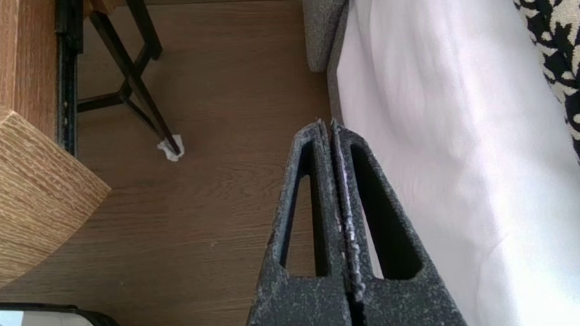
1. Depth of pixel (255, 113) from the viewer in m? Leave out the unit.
0.877
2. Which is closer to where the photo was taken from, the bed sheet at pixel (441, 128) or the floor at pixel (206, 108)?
bed sheet
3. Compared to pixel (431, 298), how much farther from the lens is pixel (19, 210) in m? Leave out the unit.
0.176
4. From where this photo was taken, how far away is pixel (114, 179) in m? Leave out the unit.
0.821
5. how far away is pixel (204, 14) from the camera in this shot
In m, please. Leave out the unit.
0.961
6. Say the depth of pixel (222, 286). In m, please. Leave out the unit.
0.757
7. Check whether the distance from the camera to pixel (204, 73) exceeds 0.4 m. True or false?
True.
